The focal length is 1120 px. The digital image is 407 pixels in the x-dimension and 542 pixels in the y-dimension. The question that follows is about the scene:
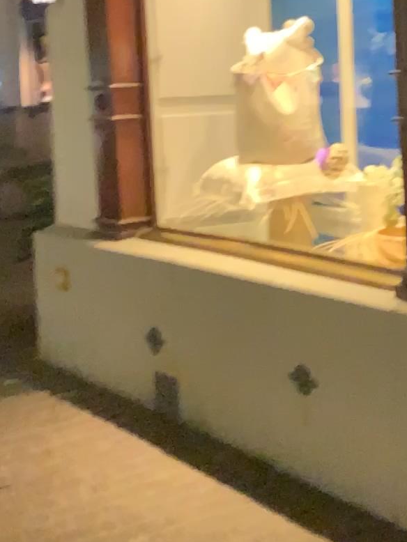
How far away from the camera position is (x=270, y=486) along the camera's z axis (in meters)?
4.07

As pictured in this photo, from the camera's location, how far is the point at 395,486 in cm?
368

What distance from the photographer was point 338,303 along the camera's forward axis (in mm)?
3842

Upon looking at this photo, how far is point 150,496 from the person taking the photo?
4060mm

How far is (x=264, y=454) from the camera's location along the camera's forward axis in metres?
4.38

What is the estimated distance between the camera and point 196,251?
4.90 m
